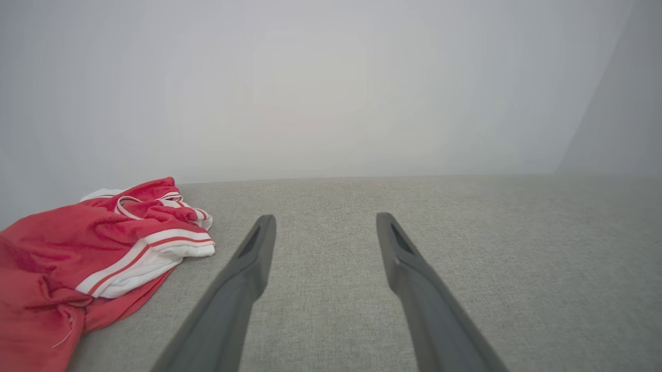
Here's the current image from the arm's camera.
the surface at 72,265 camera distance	21.2 cm
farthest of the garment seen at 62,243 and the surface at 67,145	The surface at 67,145
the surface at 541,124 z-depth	59.6 cm
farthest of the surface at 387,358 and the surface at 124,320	The surface at 124,320
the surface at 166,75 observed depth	47.4 cm
